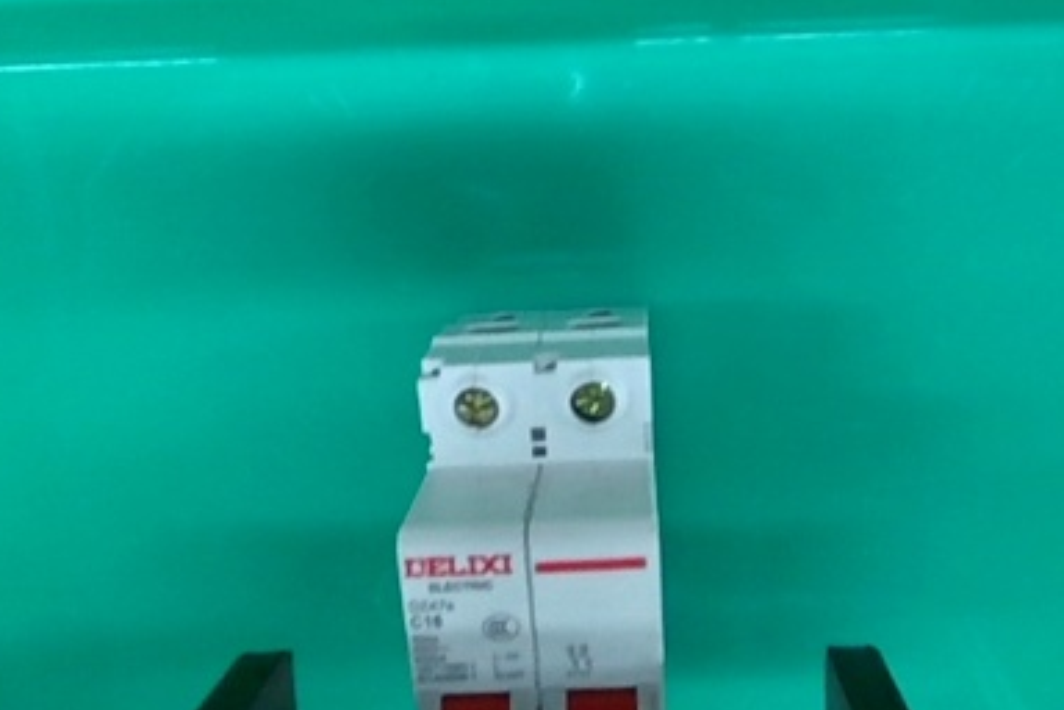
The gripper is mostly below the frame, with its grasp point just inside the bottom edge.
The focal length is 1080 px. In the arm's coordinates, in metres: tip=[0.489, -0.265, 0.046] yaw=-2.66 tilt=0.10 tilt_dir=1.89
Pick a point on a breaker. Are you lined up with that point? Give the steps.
Breaker: pixel (527, 544)
Where the gripper would land: (559, 683)
Error right in the image ≈ -0.002 m
Error up in the image ≈ 0.029 m
Image right, in the arm's axes = (cos(yaw), sin(yaw)) = (cos(-2.66), sin(-2.66)) = (-0.886, -0.463)
Image up, in the arm's axes = (-sin(yaw), cos(yaw)) = (0.463, -0.886)
Move = error right × image right + error up × image up = -0.002 × (-0.886, -0.463) + 0.029 × (0.463, -0.886) = (0.015, -0.025) m
Target = tip + move = (0.489, -0.265) + (0.015, -0.025) = (0.504, -0.290) m
Length of the move = √(0.015² + (-0.025)²) = 0.029 m
Lined up (within 0.02 m)? 0.029 ≥ 0.02, so no
